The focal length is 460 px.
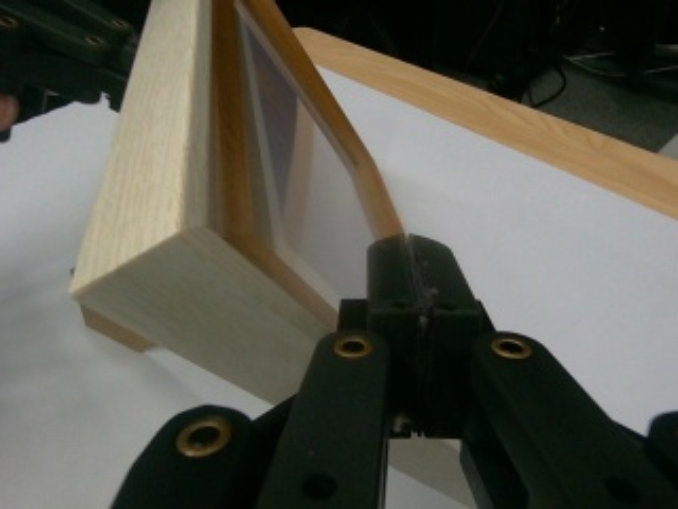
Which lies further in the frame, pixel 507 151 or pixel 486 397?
pixel 507 151

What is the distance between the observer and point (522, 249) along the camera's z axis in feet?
0.986

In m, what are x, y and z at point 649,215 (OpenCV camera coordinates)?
(0.218, -0.028, 0.312)

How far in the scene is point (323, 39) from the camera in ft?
1.986

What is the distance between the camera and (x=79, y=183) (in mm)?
399

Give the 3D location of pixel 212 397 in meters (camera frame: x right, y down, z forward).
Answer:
(-0.067, 0.077, 0.250)

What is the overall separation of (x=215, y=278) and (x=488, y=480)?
0.051 metres

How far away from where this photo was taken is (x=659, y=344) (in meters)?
0.244

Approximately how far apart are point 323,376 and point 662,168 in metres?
0.420

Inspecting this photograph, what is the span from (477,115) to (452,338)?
1.370 ft

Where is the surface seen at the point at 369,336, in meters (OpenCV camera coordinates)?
(0.005, 0.013, 0.074)

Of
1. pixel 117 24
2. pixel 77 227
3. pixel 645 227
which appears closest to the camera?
pixel 117 24

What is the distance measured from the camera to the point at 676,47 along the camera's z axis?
1557 millimetres

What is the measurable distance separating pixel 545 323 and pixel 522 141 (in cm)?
21.7

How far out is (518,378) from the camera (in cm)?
6.3

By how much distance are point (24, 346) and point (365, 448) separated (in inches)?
12.03

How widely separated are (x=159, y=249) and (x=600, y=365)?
246 mm

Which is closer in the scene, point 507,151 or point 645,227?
point 645,227

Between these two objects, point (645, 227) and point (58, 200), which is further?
point (58, 200)

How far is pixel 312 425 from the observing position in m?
0.056

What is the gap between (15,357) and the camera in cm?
28.2

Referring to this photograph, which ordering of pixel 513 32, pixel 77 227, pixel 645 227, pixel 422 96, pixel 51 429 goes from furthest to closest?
pixel 513 32, pixel 422 96, pixel 77 227, pixel 645 227, pixel 51 429

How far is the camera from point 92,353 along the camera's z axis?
0.911 ft
